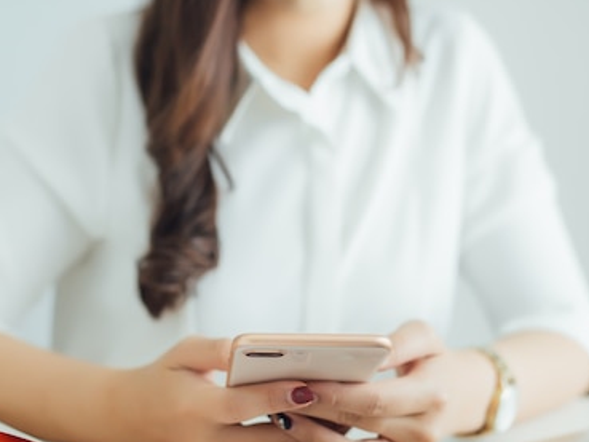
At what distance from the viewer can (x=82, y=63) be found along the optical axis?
44.1 inches

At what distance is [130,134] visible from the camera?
1107mm

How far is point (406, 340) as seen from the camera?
28.6 inches

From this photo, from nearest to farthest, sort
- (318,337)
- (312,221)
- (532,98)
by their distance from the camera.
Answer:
(318,337), (312,221), (532,98)

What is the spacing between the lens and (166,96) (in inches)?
42.8

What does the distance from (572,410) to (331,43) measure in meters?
0.53

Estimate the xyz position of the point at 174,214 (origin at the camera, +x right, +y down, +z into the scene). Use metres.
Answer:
(-0.13, -0.01, 1.05)

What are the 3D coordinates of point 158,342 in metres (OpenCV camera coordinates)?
(-0.16, 0.14, 1.08)

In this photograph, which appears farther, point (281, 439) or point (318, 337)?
point (281, 439)

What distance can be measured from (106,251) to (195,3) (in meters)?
0.31

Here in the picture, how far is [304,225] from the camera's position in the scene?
3.61ft

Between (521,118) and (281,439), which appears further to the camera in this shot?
(521,118)

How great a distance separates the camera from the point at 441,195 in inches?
45.6

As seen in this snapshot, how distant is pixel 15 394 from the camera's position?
79 centimetres

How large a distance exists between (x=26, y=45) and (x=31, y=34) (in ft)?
0.07

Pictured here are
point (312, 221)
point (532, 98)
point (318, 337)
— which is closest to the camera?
point (318, 337)

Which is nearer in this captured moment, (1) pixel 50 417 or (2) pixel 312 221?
(1) pixel 50 417

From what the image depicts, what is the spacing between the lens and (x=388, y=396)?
66 centimetres

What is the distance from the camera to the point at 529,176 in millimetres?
1165

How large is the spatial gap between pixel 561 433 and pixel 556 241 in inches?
12.9

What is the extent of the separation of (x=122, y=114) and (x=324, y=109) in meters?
0.24

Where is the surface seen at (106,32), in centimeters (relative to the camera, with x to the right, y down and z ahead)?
(-23, -23, 115)

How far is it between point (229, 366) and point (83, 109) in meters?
0.56
